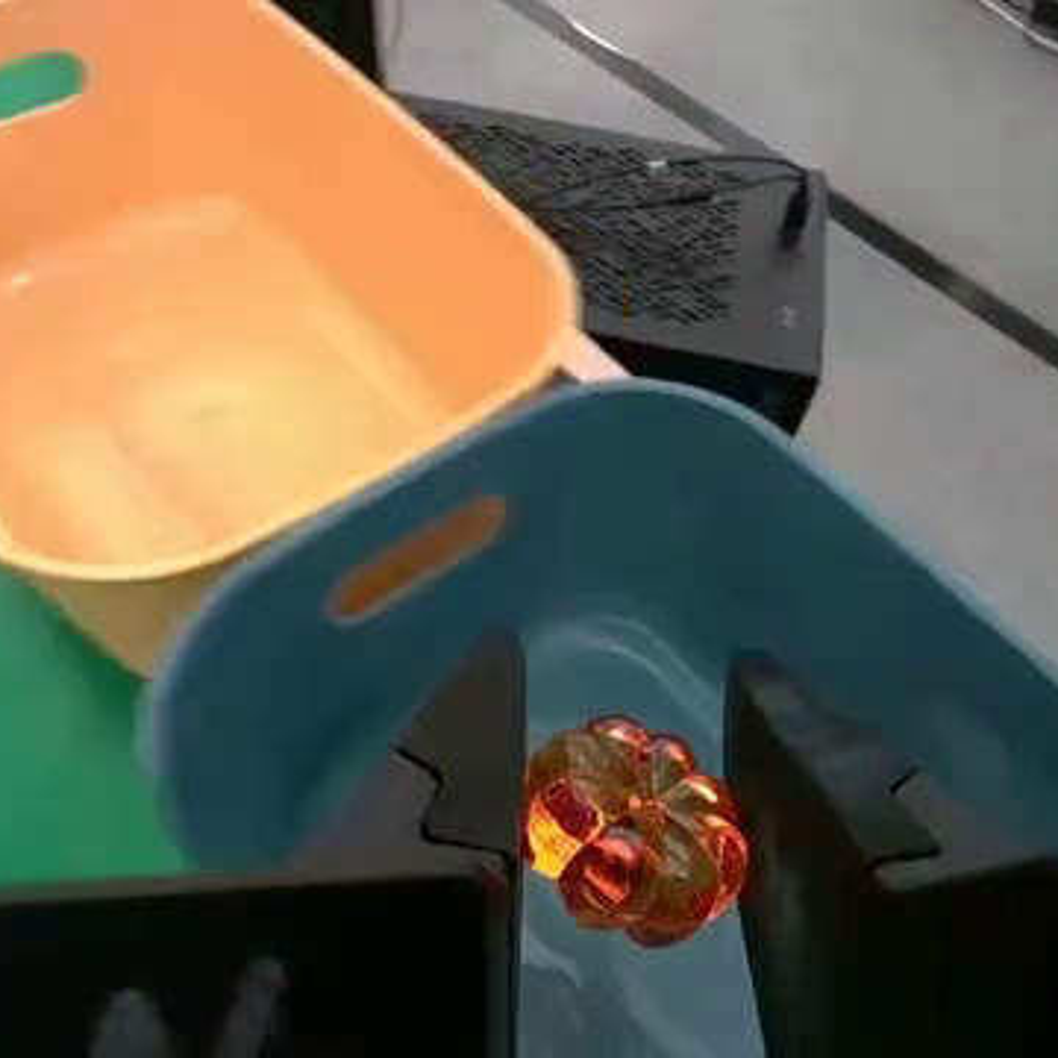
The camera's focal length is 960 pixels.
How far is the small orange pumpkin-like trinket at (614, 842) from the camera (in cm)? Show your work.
True size: about 1.8 cm
Endpoints: (558, 891), (698, 773)
Apparent size = sqrt((698 - 558)^2 + (891 - 773)^2) = 183 px
Depth = focal length * true size / apparent size = 960 * 1.8 / 183 = 9.4 cm
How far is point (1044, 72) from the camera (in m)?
1.997
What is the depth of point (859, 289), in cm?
153.8
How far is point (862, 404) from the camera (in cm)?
138.4
